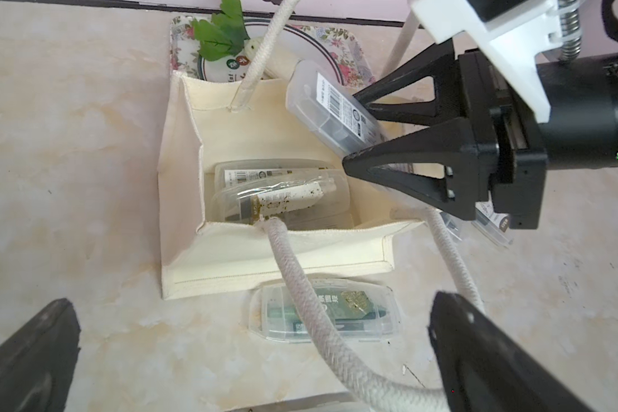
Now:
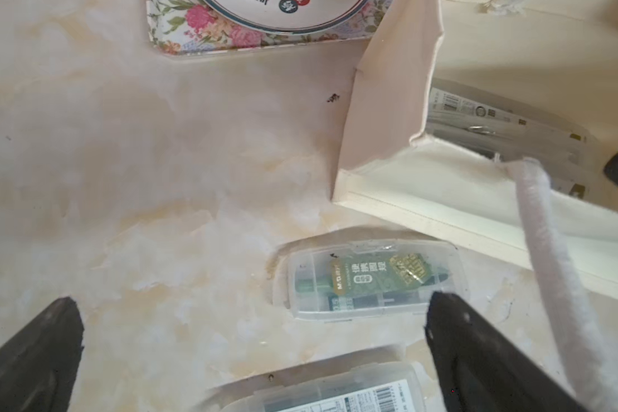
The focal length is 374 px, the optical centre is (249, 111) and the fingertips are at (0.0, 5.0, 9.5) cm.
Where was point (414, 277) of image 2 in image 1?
[359, 309]
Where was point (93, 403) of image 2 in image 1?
out of view
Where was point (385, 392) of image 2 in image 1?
out of view
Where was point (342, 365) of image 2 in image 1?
[309, 403]
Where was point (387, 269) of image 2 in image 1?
[339, 301]
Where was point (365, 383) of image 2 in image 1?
out of view
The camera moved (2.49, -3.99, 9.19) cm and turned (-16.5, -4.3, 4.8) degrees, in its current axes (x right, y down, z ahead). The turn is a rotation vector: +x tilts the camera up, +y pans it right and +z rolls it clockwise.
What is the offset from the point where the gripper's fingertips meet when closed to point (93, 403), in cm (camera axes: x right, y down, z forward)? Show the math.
Match in image 1: out of view, so can't triangulate
Estimated depth ~ 23.5 cm
Right of the camera ~ -9.9 cm
Down from the camera ~ 17.2 cm
Offset = (right, down, depth) - fingertips = (-9.9, 17.2, 23.5) - (0.0, 5.0, 9.5) = (-9.9, 12.2, 14.0) cm
If I closed now, would that point be between the fingertips? no
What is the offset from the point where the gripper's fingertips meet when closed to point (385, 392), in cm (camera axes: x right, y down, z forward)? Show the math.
Match in image 1: out of view, so can't triangulate
Estimated depth ~ 23.6 cm
Right of the camera ~ 8.6 cm
Down from the camera ~ 16.6 cm
Offset = (right, down, depth) - fingertips = (8.6, 16.6, 23.6) - (0.0, 5.0, 9.5) = (8.6, 11.6, 14.1) cm
If I closed now, would that point be between the fingertips? no
